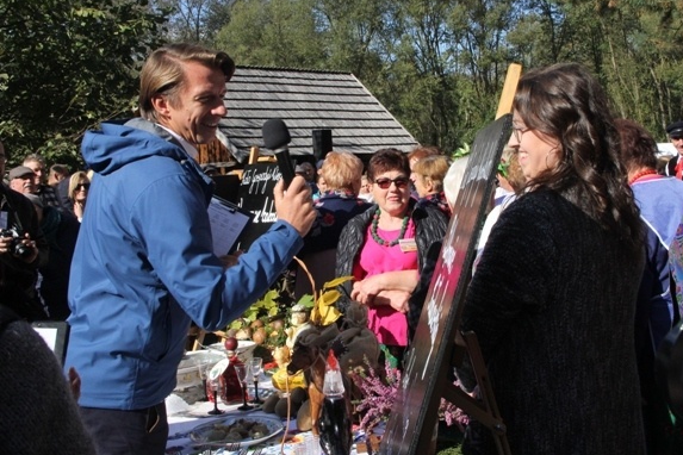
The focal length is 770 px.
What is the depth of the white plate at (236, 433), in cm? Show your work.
Edges: (190, 435), (284, 427)
Physical size ~ 37.1 cm
Size in pixels = sqrt((284 - 190)**2 + (435 - 427)**2) = 94 px
Distance from the camera = focal length * physical size / size in pixels = 770 * 37.1 / 94 = 303.9 cm
